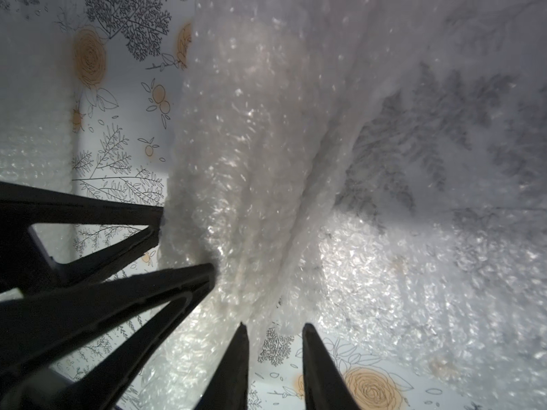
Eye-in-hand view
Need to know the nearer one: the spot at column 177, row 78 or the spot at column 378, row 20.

I'd say the spot at column 378, row 20.

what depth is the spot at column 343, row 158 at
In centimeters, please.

About 13 cm.

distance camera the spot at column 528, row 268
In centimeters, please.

I'd estimate 11 cm.

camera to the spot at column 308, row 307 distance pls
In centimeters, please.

Depth: 16 cm.

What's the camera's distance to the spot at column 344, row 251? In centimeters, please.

15 cm, roughly.

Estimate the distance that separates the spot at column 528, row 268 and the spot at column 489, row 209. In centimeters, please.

Approximately 3 cm.

